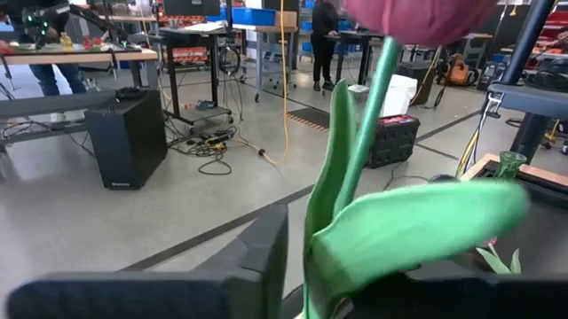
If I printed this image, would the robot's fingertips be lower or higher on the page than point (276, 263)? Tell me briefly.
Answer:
The robot's fingertips are higher in the image.
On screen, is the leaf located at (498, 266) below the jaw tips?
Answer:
Yes.
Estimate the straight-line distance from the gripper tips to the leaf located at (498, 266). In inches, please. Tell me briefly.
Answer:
Close to 16 inches.
